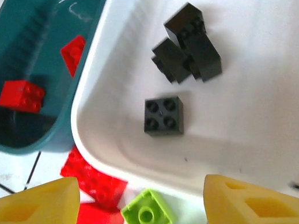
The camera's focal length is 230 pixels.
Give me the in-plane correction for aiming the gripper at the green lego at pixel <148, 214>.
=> right by 8 mm and down by 87 mm
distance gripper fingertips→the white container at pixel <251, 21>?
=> 199 mm
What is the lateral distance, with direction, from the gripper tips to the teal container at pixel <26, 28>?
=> left by 154 mm
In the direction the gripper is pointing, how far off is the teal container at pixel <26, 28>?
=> 261 mm
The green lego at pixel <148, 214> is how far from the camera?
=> 181 mm
